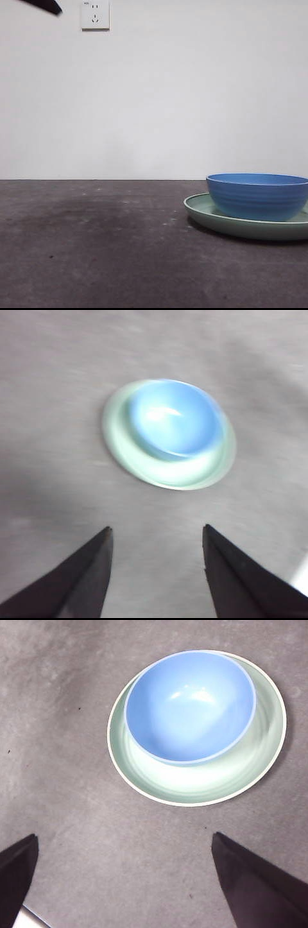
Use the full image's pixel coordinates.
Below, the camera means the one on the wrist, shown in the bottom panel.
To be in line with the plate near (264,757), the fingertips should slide 14.8 cm right.
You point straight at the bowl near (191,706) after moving 8.4 cm right and 1.7 cm up.
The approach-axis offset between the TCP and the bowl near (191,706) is 27.2 cm.
